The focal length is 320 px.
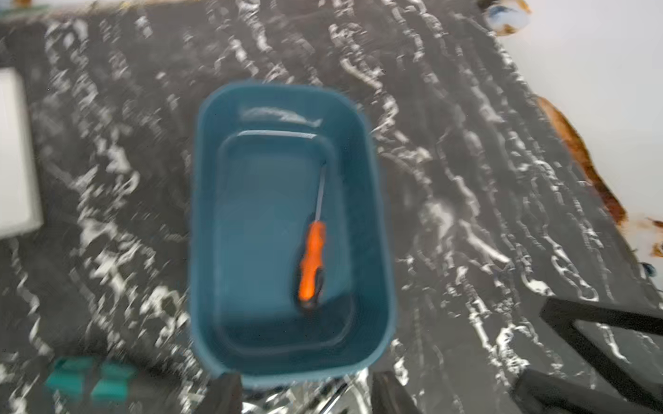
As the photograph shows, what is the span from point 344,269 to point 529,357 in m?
0.230

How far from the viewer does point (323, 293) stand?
1.039 ft

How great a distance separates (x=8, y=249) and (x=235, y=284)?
0.630ft

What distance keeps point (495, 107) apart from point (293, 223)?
1.144ft

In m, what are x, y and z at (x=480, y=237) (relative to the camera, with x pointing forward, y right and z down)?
(0.399, 0.179, 0.035)

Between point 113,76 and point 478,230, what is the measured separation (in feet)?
1.465

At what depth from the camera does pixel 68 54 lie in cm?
31.7

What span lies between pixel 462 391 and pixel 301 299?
188mm

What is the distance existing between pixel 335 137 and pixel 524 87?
0.338 m

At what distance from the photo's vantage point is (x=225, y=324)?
0.932 feet

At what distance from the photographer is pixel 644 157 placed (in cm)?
49.3

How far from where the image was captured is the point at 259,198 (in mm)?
328

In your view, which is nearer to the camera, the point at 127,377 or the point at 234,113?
the point at 127,377

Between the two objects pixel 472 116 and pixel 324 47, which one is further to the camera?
pixel 472 116

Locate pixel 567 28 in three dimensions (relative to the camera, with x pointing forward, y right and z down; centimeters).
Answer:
(52.9, 36.9, -26.3)

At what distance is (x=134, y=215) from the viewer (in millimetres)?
289

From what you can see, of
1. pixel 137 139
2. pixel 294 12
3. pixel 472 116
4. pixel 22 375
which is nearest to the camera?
pixel 22 375

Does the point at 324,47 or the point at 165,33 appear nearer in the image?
the point at 165,33

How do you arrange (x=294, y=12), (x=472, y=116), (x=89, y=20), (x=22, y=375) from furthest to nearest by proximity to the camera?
1. (x=472, y=116)
2. (x=294, y=12)
3. (x=89, y=20)
4. (x=22, y=375)

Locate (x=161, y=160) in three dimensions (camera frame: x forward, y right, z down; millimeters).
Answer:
(312, -174, -44)

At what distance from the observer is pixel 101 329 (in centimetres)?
25.4

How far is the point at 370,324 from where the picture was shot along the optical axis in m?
0.291

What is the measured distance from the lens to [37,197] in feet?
0.871
